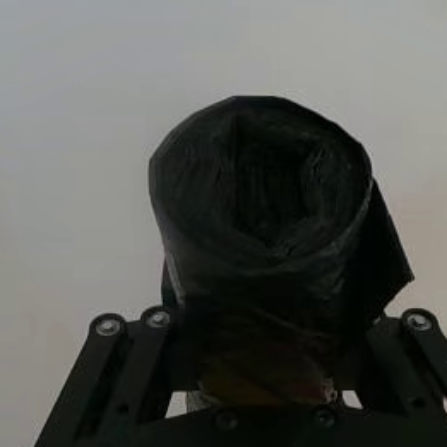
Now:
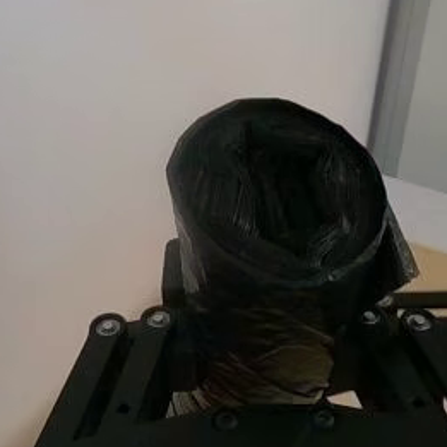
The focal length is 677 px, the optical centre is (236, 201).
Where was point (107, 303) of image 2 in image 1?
hidden
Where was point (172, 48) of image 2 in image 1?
out of view
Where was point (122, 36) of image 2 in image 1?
out of view
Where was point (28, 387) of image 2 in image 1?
hidden
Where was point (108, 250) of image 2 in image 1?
[442, 296]
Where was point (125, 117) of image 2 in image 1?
out of view
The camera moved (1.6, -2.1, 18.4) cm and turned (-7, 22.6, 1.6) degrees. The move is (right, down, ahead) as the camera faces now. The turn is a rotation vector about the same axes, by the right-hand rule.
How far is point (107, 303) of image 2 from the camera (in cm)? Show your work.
In image 1: hidden, so can't triangulate
Depth by eye ≈ 39.2 cm
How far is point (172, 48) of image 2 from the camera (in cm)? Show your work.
In image 1: out of view, so can't triangulate
Depth by eye ≈ 36.0 cm
